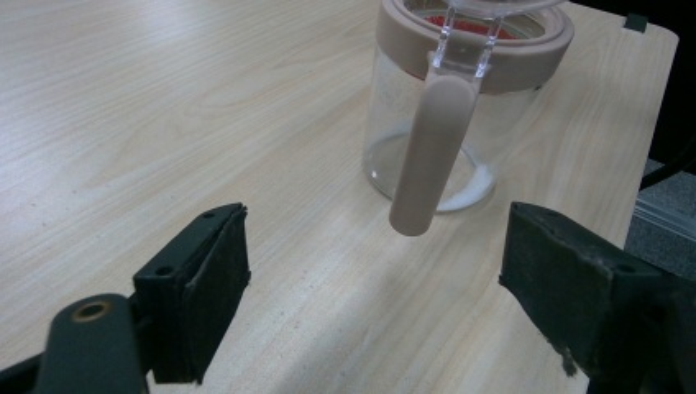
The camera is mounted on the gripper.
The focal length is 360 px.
Input: Can you tell how far the jar @ <460, 99> is from the camera? Tell me briefly.
Output: Depth: 0.114 metres.
Input: Which of the spot at <585, 25> and the spot at <270, 204> is the camera farther from? Answer in a sentence.
Output: The spot at <585, 25> sits farther back.
Input: For the spot at <645, 28> and the spot at <614, 240>, whose distance to the camera is larger? Answer in a sentence.
Output: It would be the spot at <645, 28>.
Input: Tell which is farther away: the spot at <45, 109> or the spot at <279, 196>. Answer in a sentence.
Output: The spot at <45, 109> is further.
Input: Depth estimate for the spot at <588, 161>, please. Tell me briefly.
Output: Looks like 0.238 metres.
Input: The jar @ <460, 99> from the spot at <270, 204>, distance? Answer in a sentence.
Output: They're about 0.115 metres apart.
Input: Tell me how far it is between the spot at <279, 196> and the spot at <645, 28>. Tell me briefly.
Output: Around 0.437 metres.
Input: The spot at <614, 240> from the spot at <585, 25>, distance? Answer in a sentence.
Output: I get 0.300 metres.
